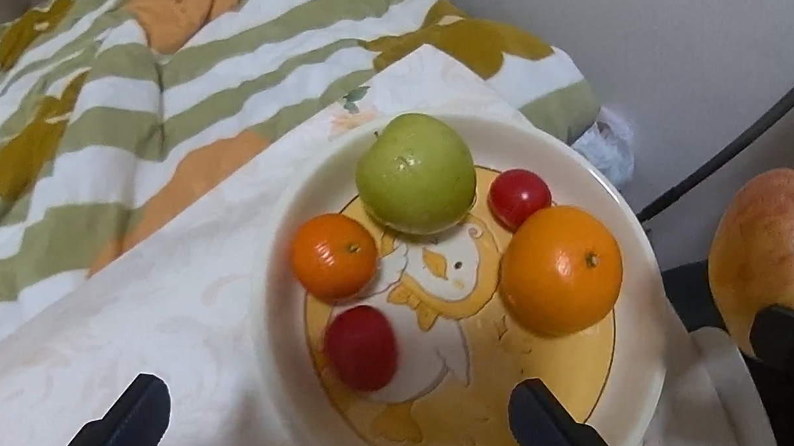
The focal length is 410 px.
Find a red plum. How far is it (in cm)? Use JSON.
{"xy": [361, 346], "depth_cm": 15.4}
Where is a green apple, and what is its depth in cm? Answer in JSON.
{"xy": [415, 172], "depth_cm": 16.3}
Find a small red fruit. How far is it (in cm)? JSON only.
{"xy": [520, 199], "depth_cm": 18.5}
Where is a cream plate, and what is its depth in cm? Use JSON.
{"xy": [633, 230], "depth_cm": 17.4}
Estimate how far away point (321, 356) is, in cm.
17.4
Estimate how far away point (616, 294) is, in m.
0.15
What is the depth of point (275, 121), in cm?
41.6
